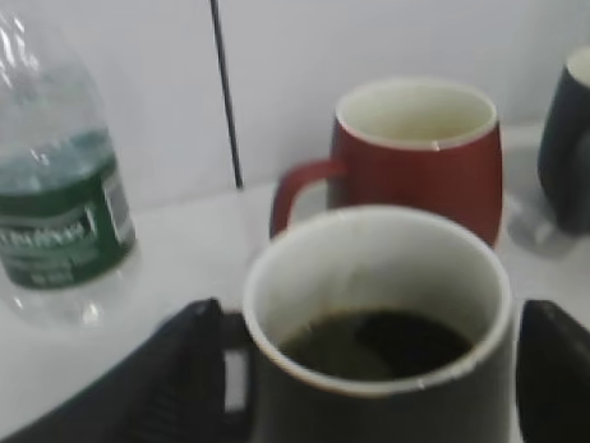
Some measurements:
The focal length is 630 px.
how far in front of the tool tip is the bottle located at (26, 115), along the approach about 14.6 centimeters
what's the in-plane offset to the bottle located at (26, 115) from the tool tip's line left by 13.5 centimeters, up by 0.7 centimeters
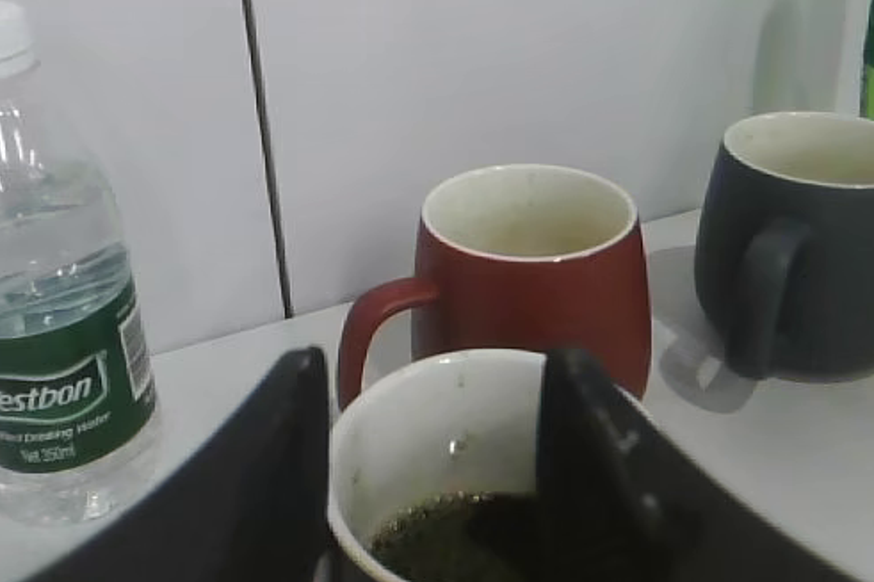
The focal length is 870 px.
how far in front of the tool tip is the handle located at (773, 251), along the approach about 18.5 centimeters
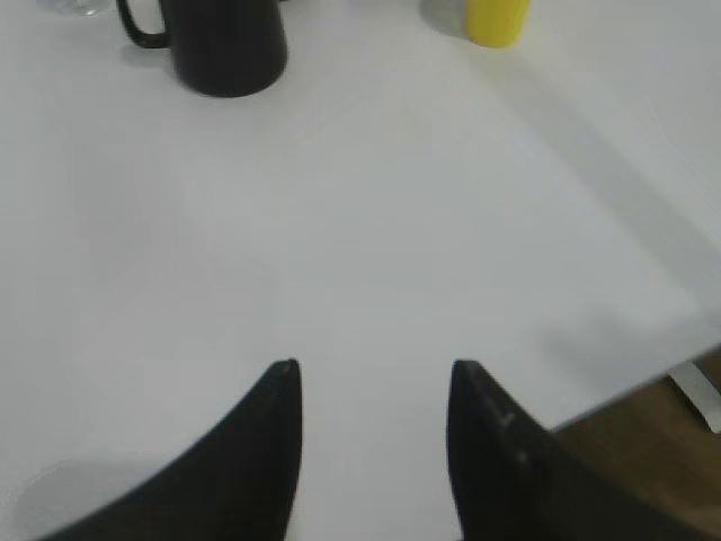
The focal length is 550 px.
how far in front of the tool tip is the handle located at (143, 40), along the approach about 35.5 centimeters
